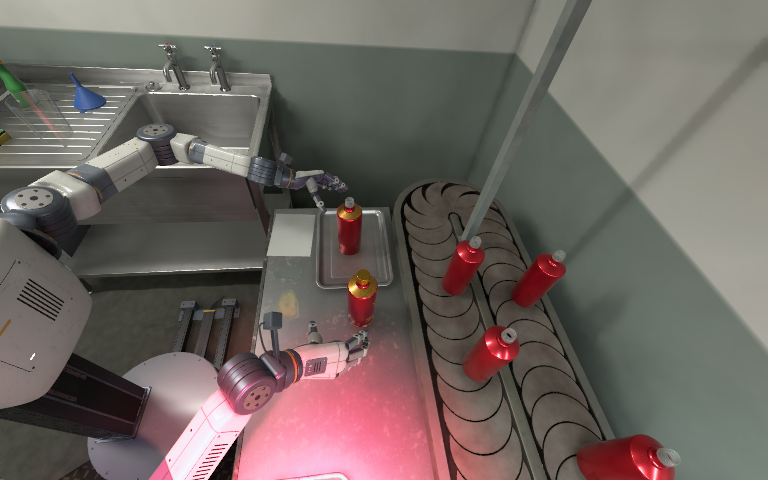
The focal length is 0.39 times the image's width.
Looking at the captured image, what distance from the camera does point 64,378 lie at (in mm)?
884

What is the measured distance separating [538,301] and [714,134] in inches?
23.53

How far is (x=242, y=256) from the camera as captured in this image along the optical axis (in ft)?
5.750

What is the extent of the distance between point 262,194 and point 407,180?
3.510ft

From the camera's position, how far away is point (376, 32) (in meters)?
1.422

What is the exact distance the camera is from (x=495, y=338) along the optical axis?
2.370 ft

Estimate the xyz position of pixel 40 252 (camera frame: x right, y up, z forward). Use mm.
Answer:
(-687, -25, 634)

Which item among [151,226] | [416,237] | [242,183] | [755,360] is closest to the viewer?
[755,360]

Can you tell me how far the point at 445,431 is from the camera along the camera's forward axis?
805 mm

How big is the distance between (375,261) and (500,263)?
43.9 cm

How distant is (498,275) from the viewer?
107.6cm

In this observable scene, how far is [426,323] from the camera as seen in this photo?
0.982 m

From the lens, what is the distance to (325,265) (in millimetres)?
1101

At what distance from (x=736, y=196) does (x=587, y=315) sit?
0.583 metres

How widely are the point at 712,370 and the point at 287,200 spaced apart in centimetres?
199.1

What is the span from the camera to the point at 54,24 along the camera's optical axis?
4.177 feet

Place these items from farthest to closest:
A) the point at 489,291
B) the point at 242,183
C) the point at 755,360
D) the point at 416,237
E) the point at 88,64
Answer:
the point at 88,64, the point at 242,183, the point at 416,237, the point at 489,291, the point at 755,360

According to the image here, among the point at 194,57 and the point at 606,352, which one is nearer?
the point at 606,352

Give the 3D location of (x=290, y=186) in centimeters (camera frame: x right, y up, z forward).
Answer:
(-27.4, 15.7, 93.1)

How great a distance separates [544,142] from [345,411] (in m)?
1.293

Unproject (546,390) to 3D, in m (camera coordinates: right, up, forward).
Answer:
(0.438, -0.406, 0.855)

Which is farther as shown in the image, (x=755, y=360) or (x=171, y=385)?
(x=171, y=385)

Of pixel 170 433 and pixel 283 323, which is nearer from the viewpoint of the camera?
pixel 283 323
